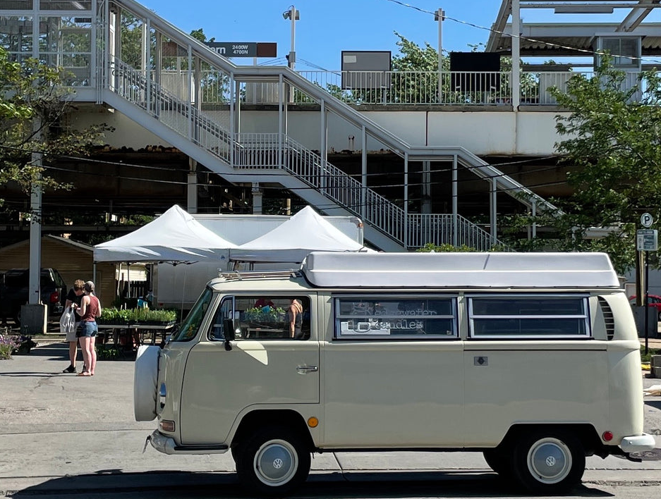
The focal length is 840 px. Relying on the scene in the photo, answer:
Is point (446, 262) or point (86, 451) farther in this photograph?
point (86, 451)

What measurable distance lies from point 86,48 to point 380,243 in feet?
36.3

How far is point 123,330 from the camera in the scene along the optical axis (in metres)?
18.6

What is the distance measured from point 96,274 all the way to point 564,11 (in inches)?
797

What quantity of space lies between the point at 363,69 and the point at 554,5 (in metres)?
7.82

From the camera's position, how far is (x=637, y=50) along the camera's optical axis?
3122 centimetres

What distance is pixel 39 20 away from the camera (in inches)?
1032

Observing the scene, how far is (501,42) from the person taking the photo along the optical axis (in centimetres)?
3462

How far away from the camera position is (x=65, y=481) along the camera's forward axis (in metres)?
8.48

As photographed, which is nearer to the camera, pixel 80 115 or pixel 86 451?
pixel 86 451

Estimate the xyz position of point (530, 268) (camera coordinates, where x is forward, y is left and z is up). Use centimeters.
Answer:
(794, -189, -18)

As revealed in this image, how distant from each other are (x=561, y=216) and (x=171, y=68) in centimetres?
1434

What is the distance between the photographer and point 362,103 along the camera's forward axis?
1141 inches

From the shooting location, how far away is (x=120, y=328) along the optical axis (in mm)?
18055

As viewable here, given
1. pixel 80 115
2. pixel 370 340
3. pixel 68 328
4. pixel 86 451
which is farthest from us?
pixel 80 115

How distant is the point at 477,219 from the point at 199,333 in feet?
91.1

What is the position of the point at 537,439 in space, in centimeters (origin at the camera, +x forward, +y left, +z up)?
(770, -189, -174)

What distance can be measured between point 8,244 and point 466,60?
21.7 m

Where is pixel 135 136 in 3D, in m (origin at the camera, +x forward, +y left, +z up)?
(28.25, 6.54, 3.79)

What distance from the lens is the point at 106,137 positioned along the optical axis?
2807cm

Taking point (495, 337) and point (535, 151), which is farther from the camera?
point (535, 151)

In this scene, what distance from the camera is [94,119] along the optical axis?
92.0 ft

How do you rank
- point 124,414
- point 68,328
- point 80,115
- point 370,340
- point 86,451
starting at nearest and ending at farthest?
point 370,340 < point 86,451 < point 124,414 < point 68,328 < point 80,115
